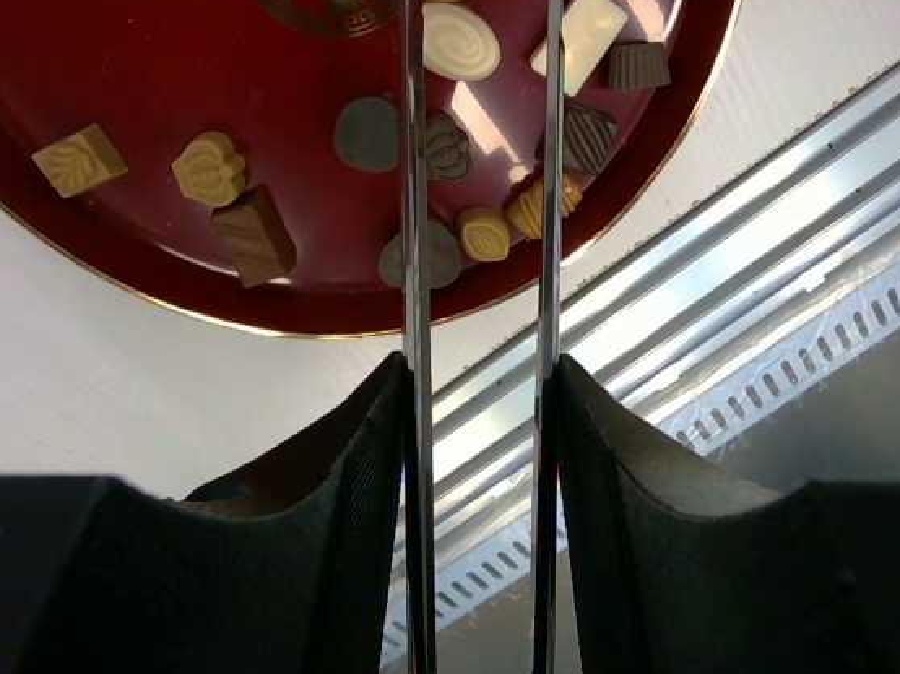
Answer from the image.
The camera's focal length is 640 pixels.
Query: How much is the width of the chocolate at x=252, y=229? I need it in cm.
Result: 2.4 centimetres.
